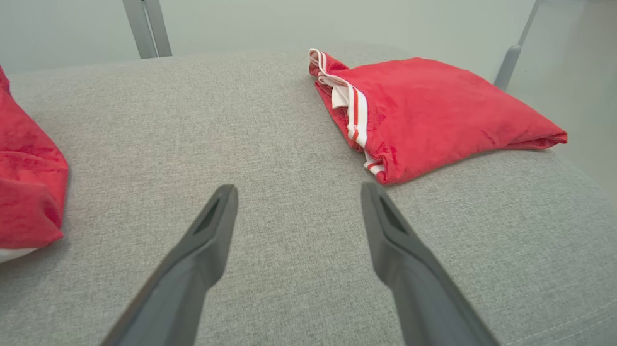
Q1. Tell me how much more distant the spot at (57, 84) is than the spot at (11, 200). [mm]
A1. It's 182 mm farther away.

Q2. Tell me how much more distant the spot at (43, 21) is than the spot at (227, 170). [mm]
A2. It's 327 mm farther away.

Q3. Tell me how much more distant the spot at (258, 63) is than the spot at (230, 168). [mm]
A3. It's 153 mm farther away.

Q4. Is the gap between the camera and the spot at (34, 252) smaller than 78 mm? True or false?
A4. False

